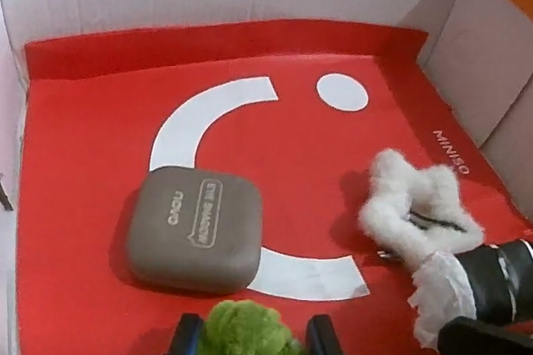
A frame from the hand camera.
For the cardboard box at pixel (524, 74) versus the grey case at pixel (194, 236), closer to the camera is the grey case.
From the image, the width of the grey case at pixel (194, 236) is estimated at 4.7 cm.
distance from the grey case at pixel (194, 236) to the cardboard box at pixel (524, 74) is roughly 20.6 cm
